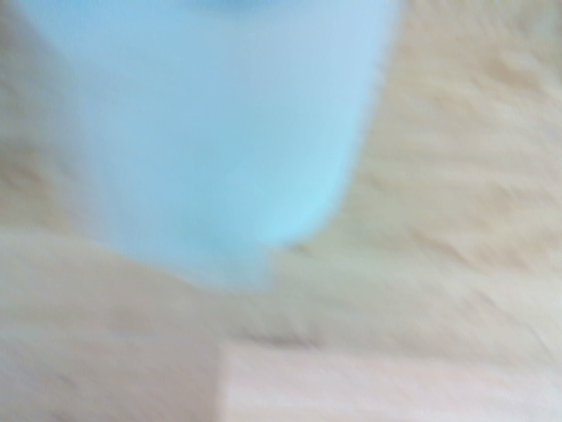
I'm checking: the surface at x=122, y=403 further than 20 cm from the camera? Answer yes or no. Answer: Yes
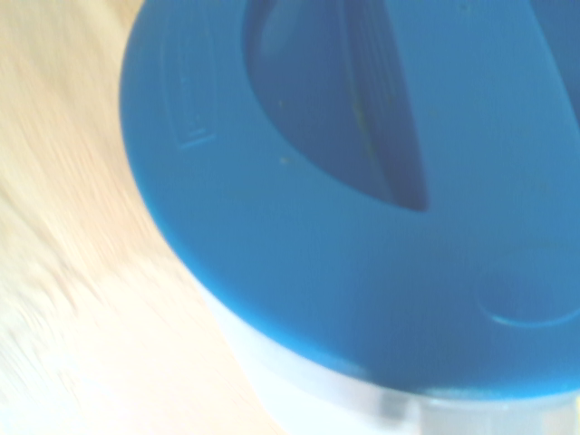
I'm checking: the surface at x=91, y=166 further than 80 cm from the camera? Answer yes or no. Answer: No
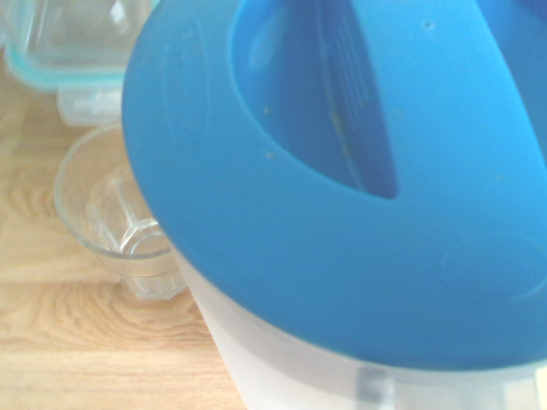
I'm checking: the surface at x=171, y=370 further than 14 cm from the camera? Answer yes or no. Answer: Yes
